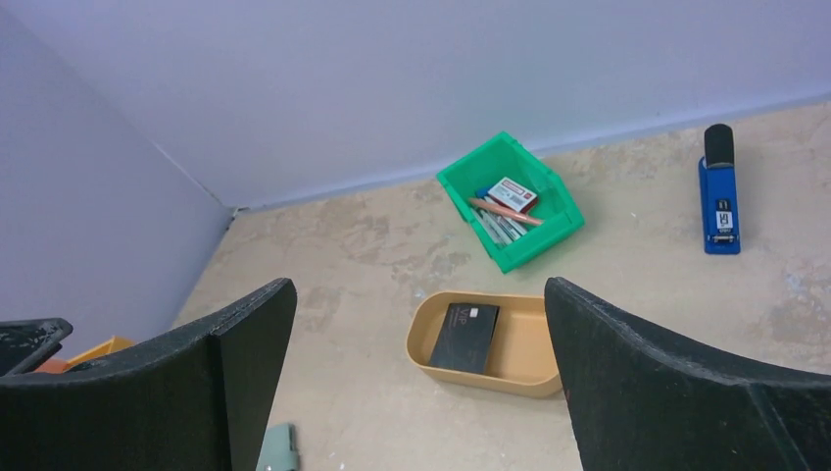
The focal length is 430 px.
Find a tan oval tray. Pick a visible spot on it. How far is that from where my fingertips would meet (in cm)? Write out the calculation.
Where the fingertips would meet: pixel (418, 286), depth ≈ 15.0 cm
Tan oval tray: pixel (520, 368), depth ≈ 46.8 cm
Forward = object depth − fingertip depth = 46.8 − 15.0 = 31.8 cm
Right of the fingertips ≈ 10.9 cm
Down from the fingertips ≈ 12.3 cm
Distance = √(forward² + right² + down²) = √(31.8² + 10.9² + 12.3²) = 35.8 cm
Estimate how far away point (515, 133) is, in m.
0.689
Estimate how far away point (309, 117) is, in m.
0.747
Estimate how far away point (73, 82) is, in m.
0.764
